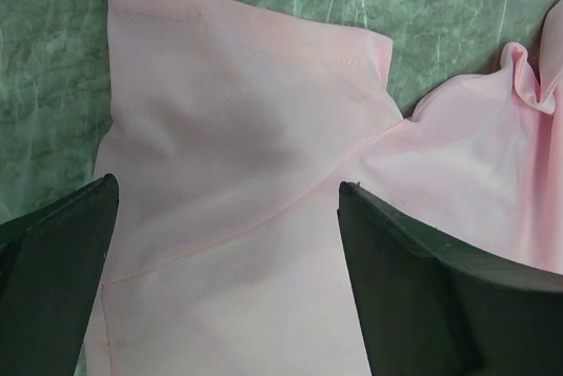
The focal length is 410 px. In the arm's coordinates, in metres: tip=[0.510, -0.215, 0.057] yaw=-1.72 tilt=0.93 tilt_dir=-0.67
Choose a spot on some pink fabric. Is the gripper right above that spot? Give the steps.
Pink fabric: pixel (247, 110)
Going straight down, the gripper lands at: (182, 171)
Error right in the picture ≈ 0.033 m
Error up in the picture ≈ 0.026 m
Picture right, in the arm's axes = (cos(yaw), sin(yaw)) = (cos(-1.72), sin(-1.72)) = (-0.149, -0.989)
Picture up, in the arm's axes = (-sin(yaw), cos(yaw)) = (0.989, -0.149)
Move = error right × picture right + error up × picture up = 0.033 × (-0.149, -0.989) + 0.026 × (0.989, -0.149) = (0.021, -0.037) m
Goal = tip + move = (0.510, -0.215) + (0.021, -0.037) = (0.531, -0.252) m
Distance to move = √(0.021² + (-0.037)²) = 0.043 m
Lined up (within 0.02 m)? 0.043 ≥ 0.02, so no
